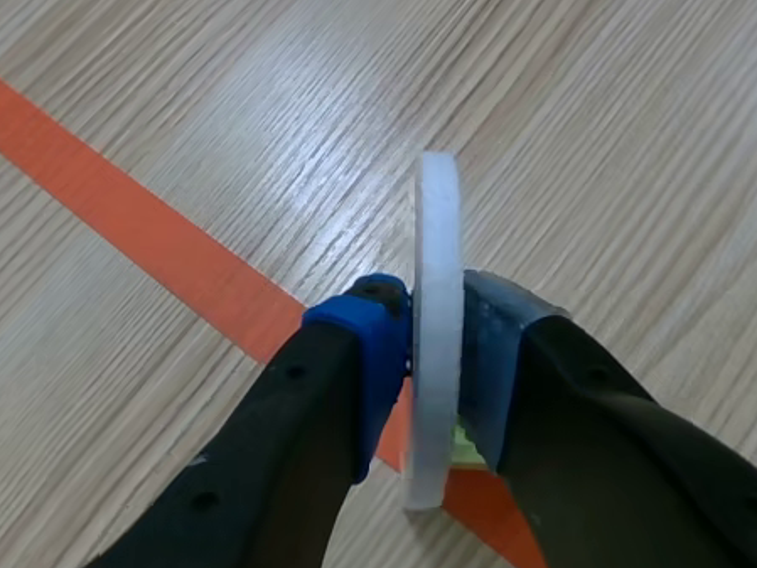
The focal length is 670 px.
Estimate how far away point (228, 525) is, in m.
0.079
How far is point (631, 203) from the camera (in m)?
0.189
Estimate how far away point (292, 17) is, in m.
0.232
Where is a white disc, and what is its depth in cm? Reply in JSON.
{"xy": [439, 258], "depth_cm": 13.1}
